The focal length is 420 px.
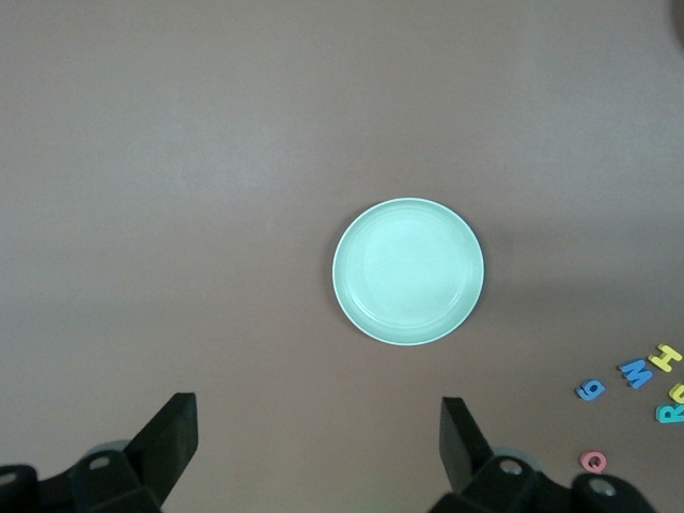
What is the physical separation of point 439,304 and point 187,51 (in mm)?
476

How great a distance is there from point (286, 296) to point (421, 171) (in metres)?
0.253

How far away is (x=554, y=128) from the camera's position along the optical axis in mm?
531

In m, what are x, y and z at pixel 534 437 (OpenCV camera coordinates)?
(0.280, 0.261, 0.606)

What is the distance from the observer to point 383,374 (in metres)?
0.602

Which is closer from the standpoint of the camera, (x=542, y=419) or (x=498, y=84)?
(x=498, y=84)

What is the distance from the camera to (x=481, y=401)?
0.601 m

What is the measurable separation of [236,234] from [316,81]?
9.09 inches

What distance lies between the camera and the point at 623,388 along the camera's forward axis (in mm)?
587

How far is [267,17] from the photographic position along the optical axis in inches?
20.73

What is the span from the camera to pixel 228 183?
566 mm

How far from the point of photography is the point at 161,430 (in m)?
0.122

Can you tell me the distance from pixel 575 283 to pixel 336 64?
43.5 cm

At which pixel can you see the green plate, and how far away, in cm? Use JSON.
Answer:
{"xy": [406, 271], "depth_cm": 57.0}

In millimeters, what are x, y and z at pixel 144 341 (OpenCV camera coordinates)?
(-298, 120, 613)

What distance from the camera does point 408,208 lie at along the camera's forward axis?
0.547 m

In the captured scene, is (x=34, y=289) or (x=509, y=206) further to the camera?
(x=34, y=289)

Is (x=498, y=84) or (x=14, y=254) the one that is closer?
(x=498, y=84)
